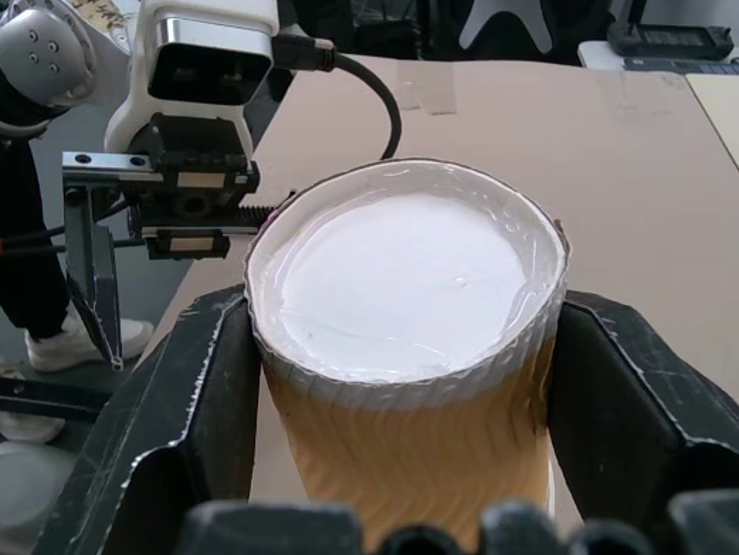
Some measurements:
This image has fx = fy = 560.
### which one closer to camera, point (4,26) or point (318,305)?
Depth-wise, of point (4,26) and point (318,305), the nearer is point (318,305).

### Is point (343,236) nearer to the camera than point (132,145), or the other way round?
Checking point (132,145) against point (343,236), the one with less depth is point (343,236).

### Distance of point (302,298) from the lens? Roughly is fine.
The estimated depth of point (302,298) from the camera is 0.09 m.

### Straight-line distance, point (343,236) to point (545,385)? Roughly is fine.
A straight line from point (343,236) to point (545,385) would be 0.04 m long.

### Need the farther of point (545,385) and point (244,54) from the camera.
In this photo, of point (545,385) and point (244,54), the more distant one is point (244,54).

### how far away is point (132,145) from point (302,298)
Roughly is fine.
The actual distance between point (302,298) and point (132,145) is close to 0.16 m.

### Q: distance between point (318,305) and point (4,26)? Roughly is fine.
distance from point (318,305) to point (4,26) is roughly 0.28 m

